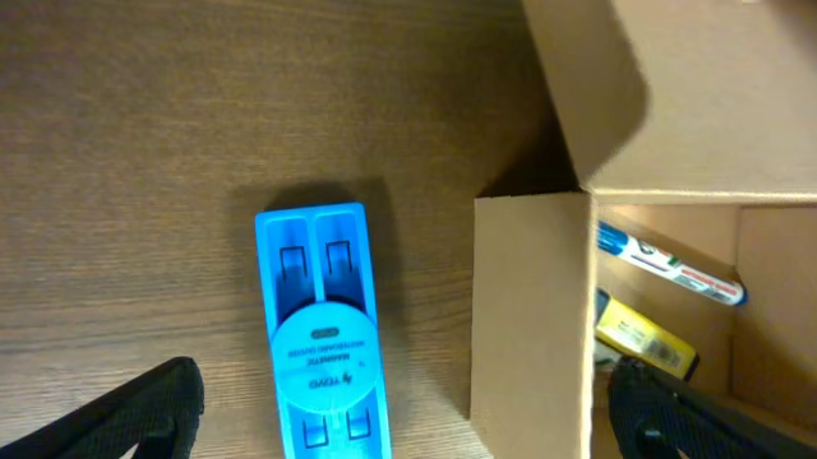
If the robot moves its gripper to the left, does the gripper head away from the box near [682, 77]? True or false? true
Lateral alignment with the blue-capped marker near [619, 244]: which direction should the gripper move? right
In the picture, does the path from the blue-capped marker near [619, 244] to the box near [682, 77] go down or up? up
